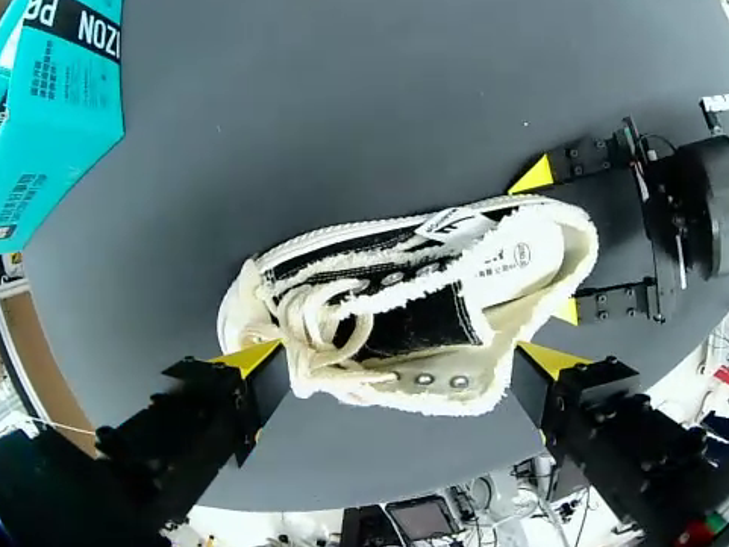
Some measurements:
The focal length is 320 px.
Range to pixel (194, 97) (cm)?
21.2
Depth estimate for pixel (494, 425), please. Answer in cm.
25.3
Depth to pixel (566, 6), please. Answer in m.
0.163
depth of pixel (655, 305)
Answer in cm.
13.4
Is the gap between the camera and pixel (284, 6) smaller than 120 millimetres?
nope
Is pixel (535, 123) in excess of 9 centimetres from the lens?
yep
